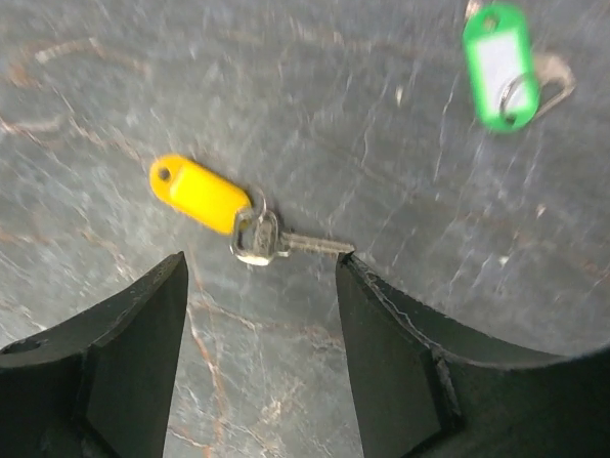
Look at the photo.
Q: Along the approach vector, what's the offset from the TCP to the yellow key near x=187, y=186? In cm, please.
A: 5.1 cm.
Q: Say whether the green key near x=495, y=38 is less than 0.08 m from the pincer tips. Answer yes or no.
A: No.
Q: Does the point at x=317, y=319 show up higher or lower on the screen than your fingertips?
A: Lower.
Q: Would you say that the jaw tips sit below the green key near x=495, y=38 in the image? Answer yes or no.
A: Yes.
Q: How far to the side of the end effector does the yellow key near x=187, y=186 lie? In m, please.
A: 0.033 m left.
